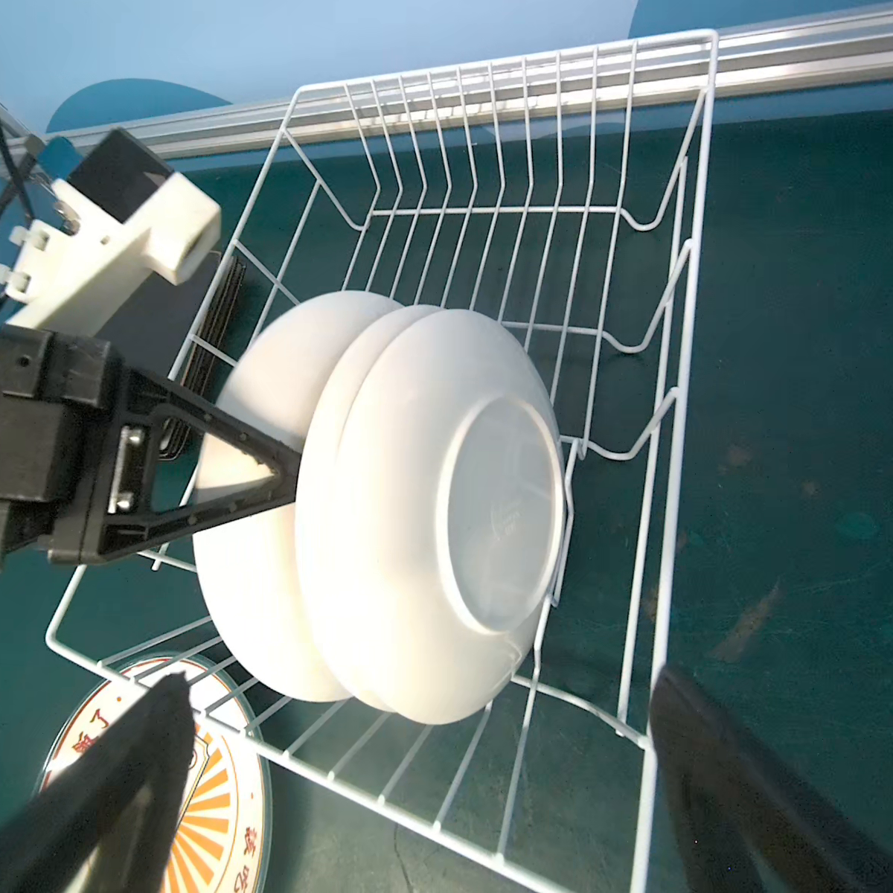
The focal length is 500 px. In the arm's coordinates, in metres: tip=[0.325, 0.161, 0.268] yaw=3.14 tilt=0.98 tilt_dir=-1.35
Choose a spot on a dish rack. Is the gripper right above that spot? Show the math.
Dish rack: at (429, 243)
Where the gripper would land: (533, 686)
Error right in the image ≈ -0.054 m
Error up in the image ≈ 0.343 m
Image right, in the arm's axes = (cos(yaw), sin(yaw)) = (cos(3.14), sin(3.14)) = (-1.000, 0.002)
Image up, in the arm's axes = (-sin(yaw), cos(yaw)) = (-0.002, -1.000)
Move = error right × image right + error up × image up = -0.054 × (-1.000, 0.002) + 0.343 × (-0.002, -1.000) = (0.053, -0.343) m
Goal = tip + move = (0.325, 0.161) + (0.053, -0.343) = (0.378, -0.182) m
Distance to move = √(0.053² + (-0.343)²) = 0.347 m
Lined up (within 0.02 m)? 0.347 ≥ 0.02, so no
